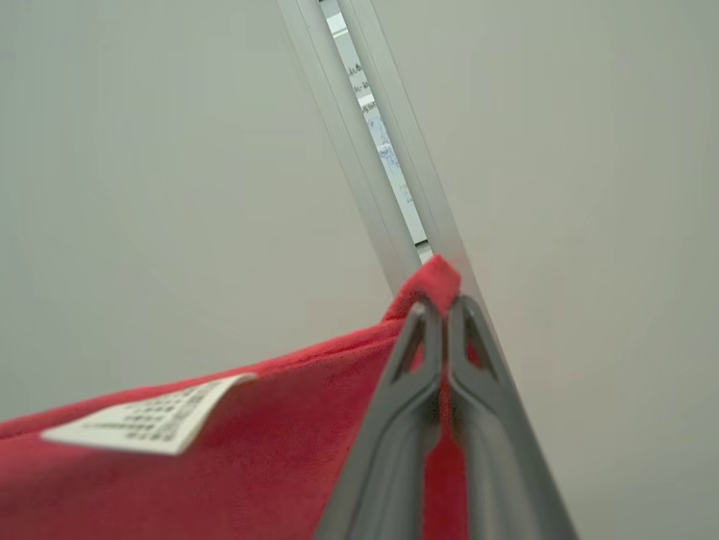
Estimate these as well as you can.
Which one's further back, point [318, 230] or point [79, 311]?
point [79, 311]

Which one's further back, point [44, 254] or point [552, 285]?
point [44, 254]

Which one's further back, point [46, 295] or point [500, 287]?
point [46, 295]

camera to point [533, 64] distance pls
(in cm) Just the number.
43.8

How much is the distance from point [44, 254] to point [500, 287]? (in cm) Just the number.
54.2

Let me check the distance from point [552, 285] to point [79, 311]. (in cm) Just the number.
54.9

